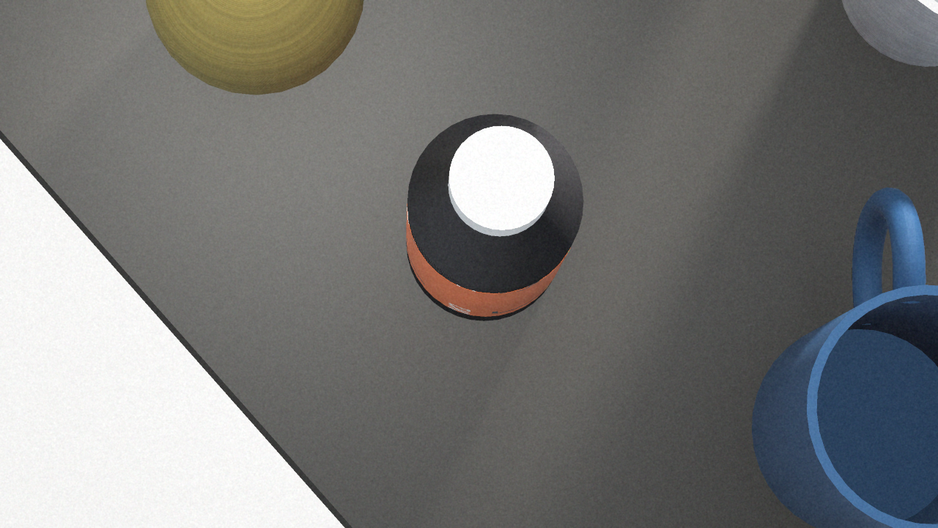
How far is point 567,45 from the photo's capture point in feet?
2.60

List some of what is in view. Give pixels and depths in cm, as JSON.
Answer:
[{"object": "mug", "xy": [861, 392], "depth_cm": 77.6}]

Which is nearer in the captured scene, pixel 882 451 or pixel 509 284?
pixel 509 284

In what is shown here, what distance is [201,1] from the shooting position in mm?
723

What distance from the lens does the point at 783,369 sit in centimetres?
73.8

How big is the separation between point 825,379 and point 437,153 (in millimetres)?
178

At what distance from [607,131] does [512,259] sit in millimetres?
129

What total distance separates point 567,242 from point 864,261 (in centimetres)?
12.3

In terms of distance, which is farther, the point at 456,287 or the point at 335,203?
the point at 335,203

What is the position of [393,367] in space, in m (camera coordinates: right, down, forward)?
(-0.026, 0.035, 0.777)

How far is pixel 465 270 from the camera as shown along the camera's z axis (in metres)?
0.68

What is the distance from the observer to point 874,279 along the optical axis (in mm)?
756

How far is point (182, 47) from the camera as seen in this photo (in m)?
0.74

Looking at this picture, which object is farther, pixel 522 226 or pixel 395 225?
pixel 395 225

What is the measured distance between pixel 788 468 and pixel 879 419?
6.5cm

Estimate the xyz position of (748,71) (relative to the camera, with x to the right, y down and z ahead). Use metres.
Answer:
(0.098, -0.067, 0.794)

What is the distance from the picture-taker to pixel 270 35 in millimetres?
725

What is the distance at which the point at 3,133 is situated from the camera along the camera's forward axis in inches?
30.83
